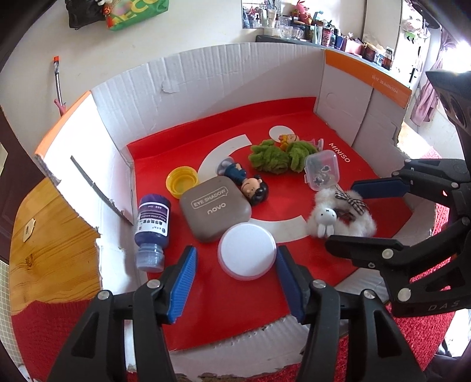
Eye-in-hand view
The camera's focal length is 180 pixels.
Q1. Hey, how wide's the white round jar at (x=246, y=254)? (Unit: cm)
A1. About 3.8 cm across.

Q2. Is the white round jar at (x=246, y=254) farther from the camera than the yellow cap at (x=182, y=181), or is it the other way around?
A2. Probably the yellow cap.

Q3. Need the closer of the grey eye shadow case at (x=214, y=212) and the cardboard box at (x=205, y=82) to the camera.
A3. That would be the grey eye shadow case.

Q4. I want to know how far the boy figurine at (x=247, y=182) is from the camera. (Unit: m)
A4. It's about 0.142 m away.

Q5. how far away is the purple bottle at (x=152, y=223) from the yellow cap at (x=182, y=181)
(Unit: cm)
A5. That's roughly 5.7 cm.

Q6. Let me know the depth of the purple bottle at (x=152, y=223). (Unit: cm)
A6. Somewhere near 11.8 cm.

